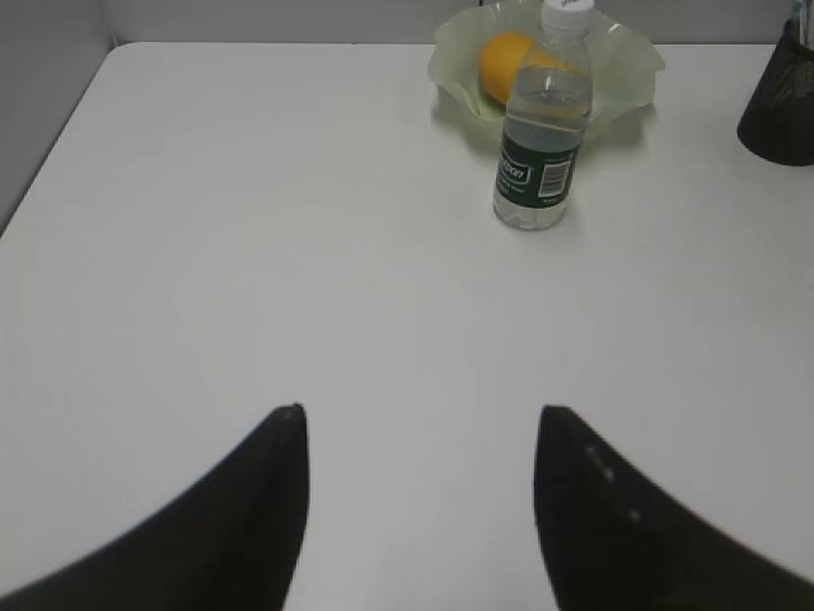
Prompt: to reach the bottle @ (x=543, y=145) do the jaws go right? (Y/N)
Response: Y

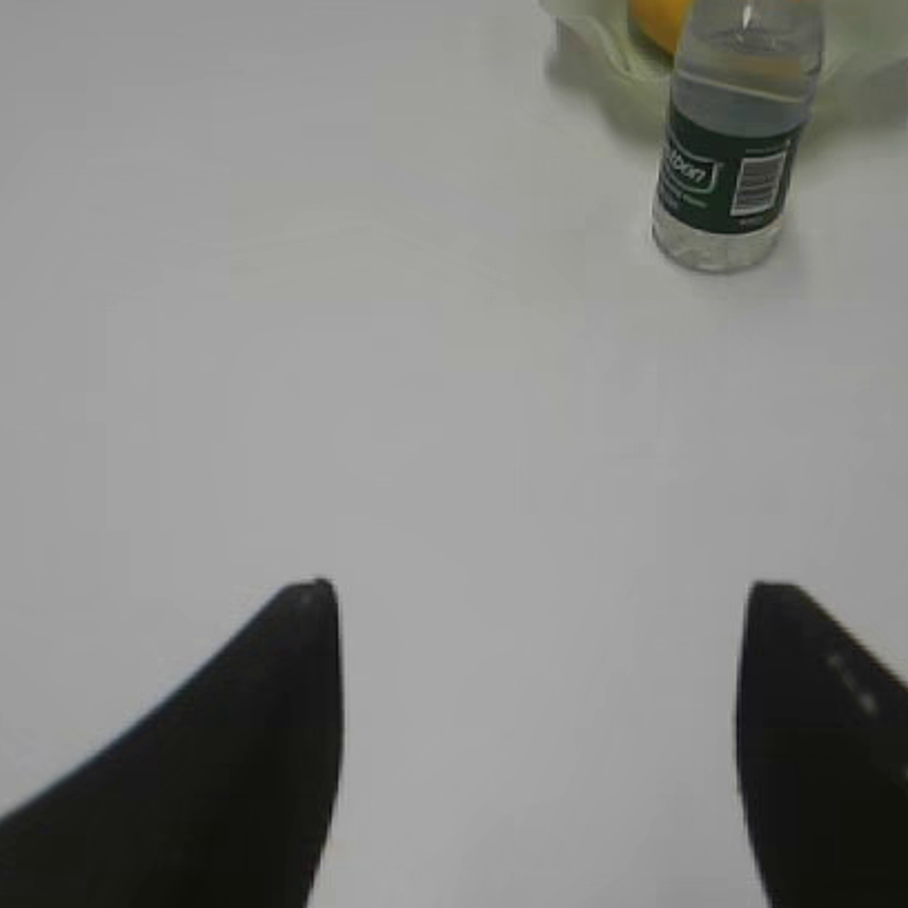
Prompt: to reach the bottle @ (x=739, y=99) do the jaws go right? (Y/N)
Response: Y

